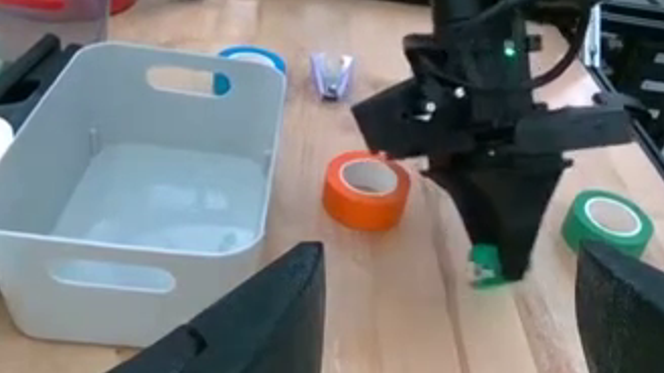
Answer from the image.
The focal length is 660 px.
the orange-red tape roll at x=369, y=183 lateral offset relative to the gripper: 2.3 cm left
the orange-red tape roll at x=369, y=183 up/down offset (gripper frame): 13.2 cm down
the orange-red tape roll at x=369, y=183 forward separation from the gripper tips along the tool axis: 34.6 cm
